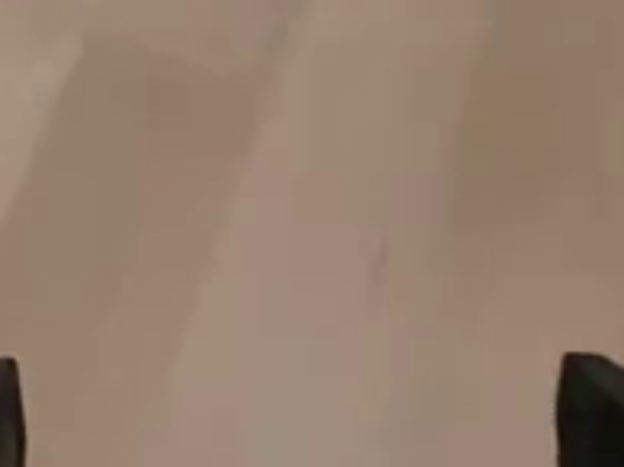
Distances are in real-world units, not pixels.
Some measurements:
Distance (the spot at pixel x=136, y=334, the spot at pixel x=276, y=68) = 8.0 centimeters
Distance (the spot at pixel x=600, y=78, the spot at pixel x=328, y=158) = 7.8 centimeters
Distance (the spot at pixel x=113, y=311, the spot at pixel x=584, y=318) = 10.5 centimeters
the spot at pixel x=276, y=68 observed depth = 26.0 centimeters
